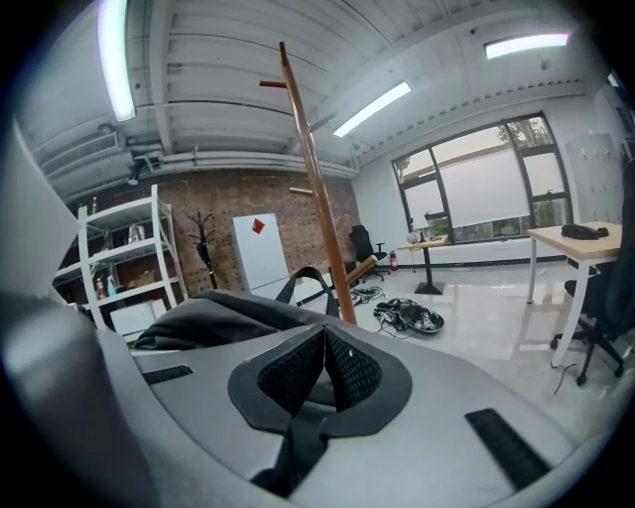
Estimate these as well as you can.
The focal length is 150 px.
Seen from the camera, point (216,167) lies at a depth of 1.65 m.
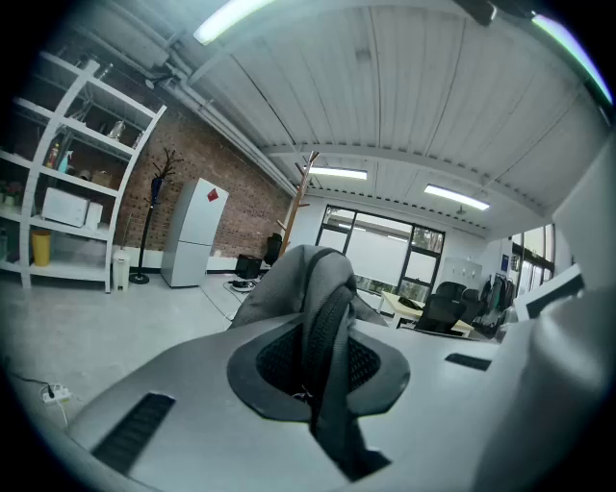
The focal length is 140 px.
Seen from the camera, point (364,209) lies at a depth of 3.85 m.
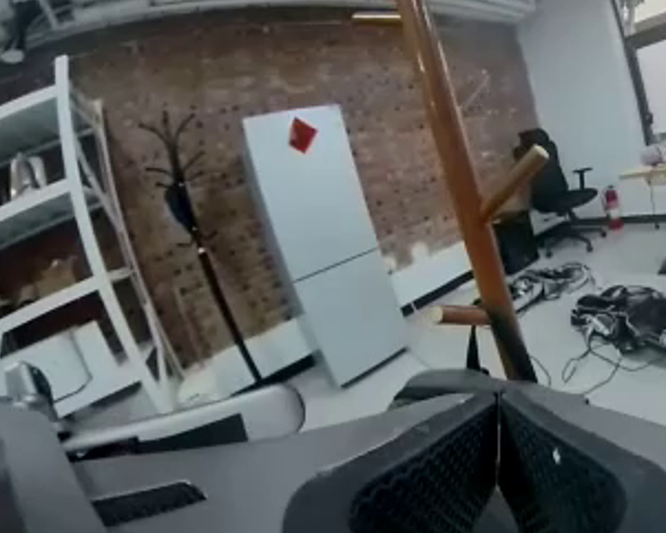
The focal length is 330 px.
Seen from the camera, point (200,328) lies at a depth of 2.18 m.
